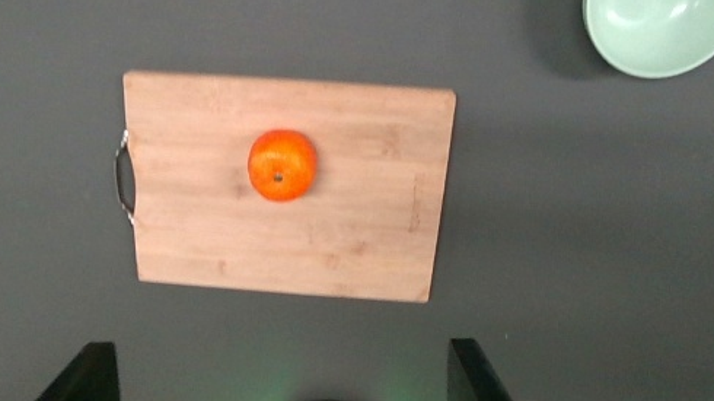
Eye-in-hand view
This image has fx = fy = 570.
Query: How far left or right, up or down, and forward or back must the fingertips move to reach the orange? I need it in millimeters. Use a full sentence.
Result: Measured from the fingertips in the gripper frame, the orange lies 26 millimeters left, 37 millimeters up and 367 millimeters forward.
